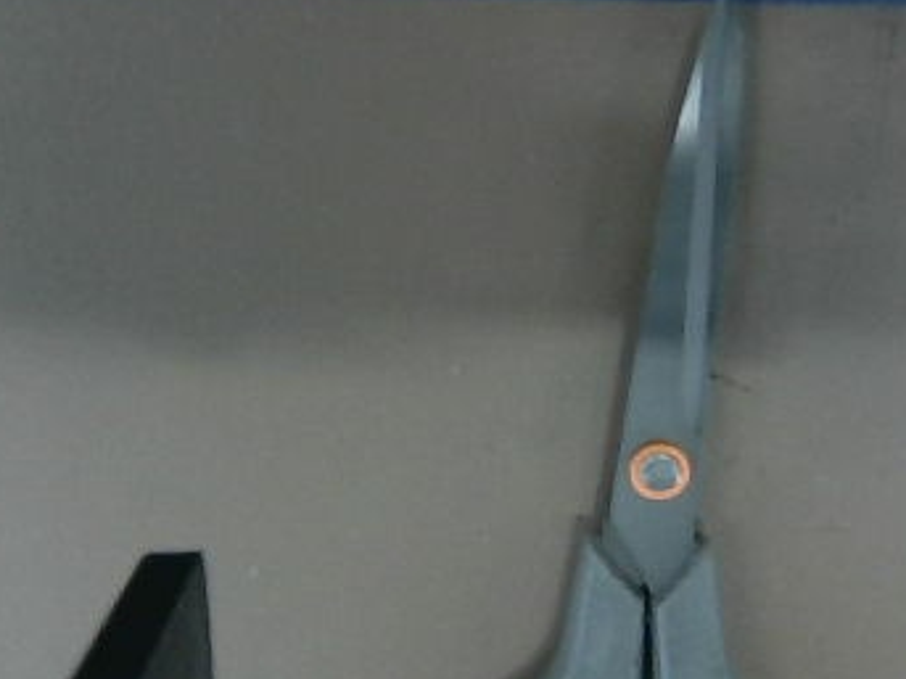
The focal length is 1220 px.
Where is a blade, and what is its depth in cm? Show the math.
Location: (656, 479)
Edge pixels: (641, 583), (732, 11)
Size in pixels = sqrt((732 - 641)^2 + (583 - 11)^2) = 579 px
Actual size: about 10.4 cm
Distance = focal length * actual size / size in pixels = 1220 * 10.4 / 579 = 21.9 cm
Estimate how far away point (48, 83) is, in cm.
21.0
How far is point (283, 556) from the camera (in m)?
0.231
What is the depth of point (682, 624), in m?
0.224
